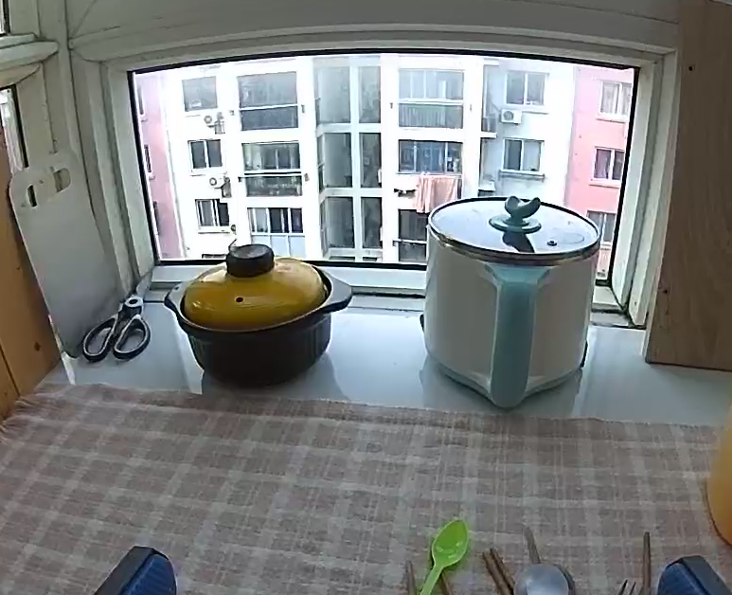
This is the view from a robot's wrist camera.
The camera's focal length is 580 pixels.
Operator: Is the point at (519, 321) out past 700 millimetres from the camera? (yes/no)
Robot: No
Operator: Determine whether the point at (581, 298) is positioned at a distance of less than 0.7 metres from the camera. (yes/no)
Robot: Yes
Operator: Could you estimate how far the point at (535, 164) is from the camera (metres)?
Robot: Approx. 0.676 metres
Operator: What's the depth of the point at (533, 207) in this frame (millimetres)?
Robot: Approx. 524 millimetres
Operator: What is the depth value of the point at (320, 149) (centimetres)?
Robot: Approx. 71.4 centimetres
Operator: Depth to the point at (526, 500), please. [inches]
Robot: Approx. 16.6 inches
